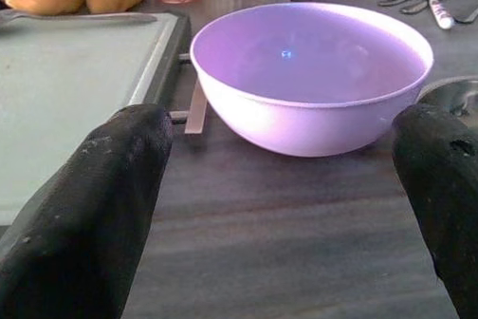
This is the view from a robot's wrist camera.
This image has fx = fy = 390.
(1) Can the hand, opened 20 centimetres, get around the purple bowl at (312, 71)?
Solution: yes
